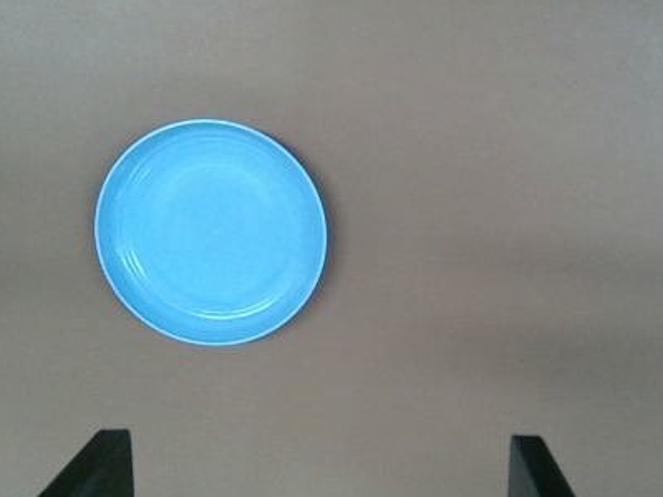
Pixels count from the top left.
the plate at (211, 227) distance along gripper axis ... 400 millimeters.
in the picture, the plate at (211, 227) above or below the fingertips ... Above.
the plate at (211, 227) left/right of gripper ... Left.
